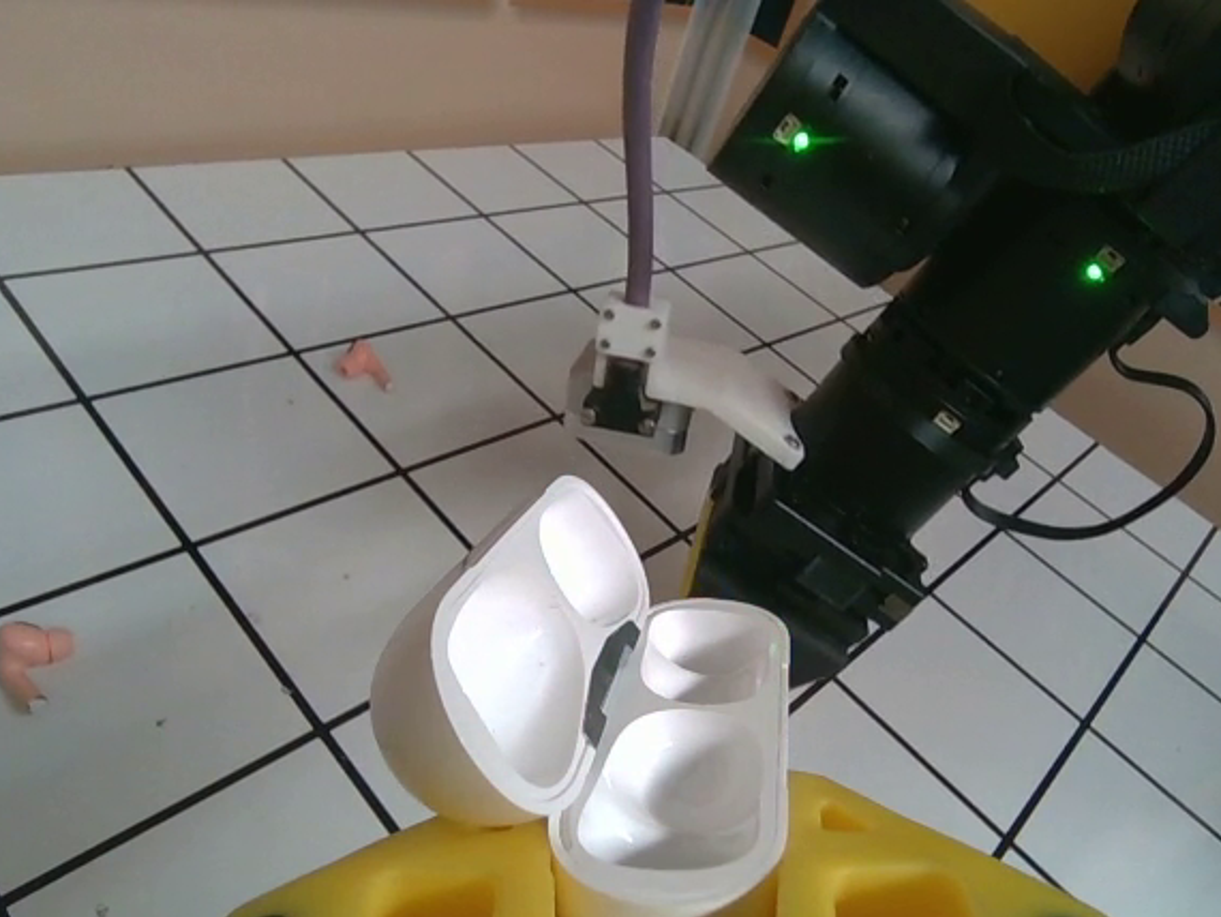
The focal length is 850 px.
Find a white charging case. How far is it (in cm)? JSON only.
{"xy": [538, 695], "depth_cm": 8.3}
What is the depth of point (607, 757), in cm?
8.1
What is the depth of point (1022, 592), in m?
0.485
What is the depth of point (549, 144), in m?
0.735
